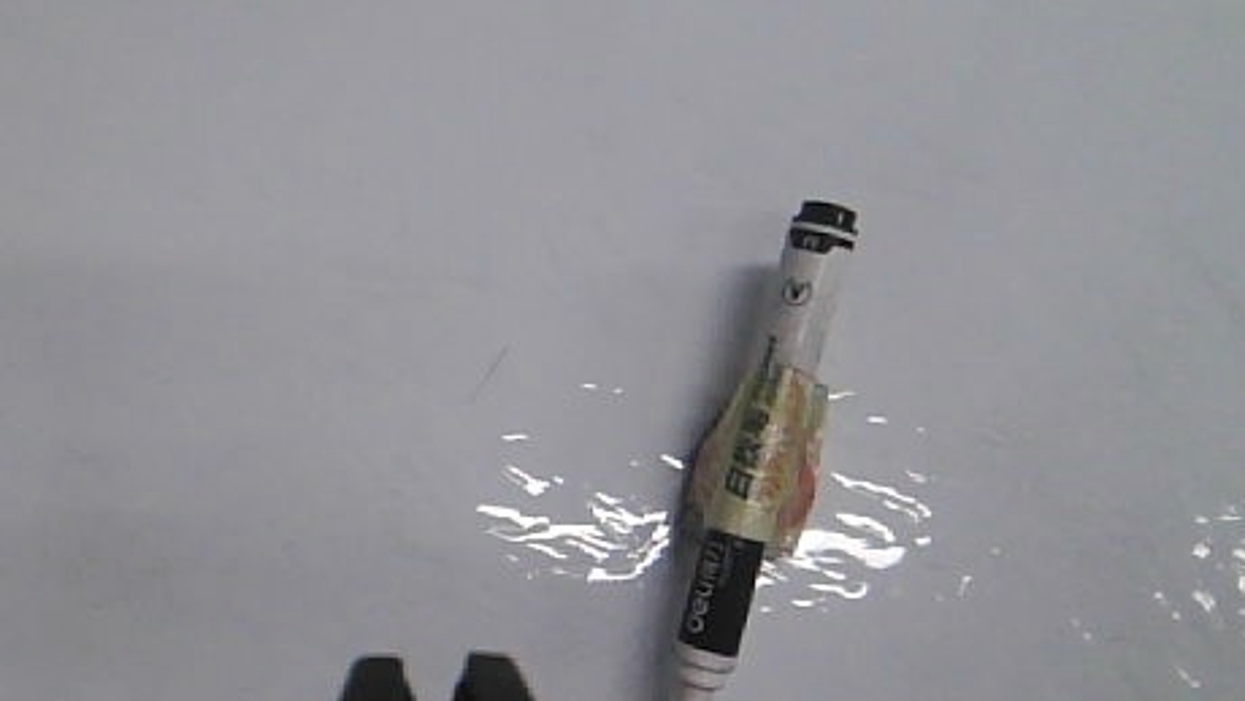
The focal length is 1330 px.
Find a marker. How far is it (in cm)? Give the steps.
Position in the image: (753, 480)
Edges: (720, 686), (798, 211)
Span in pixels = sqrt((798 - 720)^2 + (686 - 211)^2) = 481 px
True span ≈ 11.1 cm
Depth = focal length * true span / span in pixels = 1330 * 11.1 / 481 = 30.7 cm
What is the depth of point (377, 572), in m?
0.328
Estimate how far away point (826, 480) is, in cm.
33.3
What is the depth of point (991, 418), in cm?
33.4
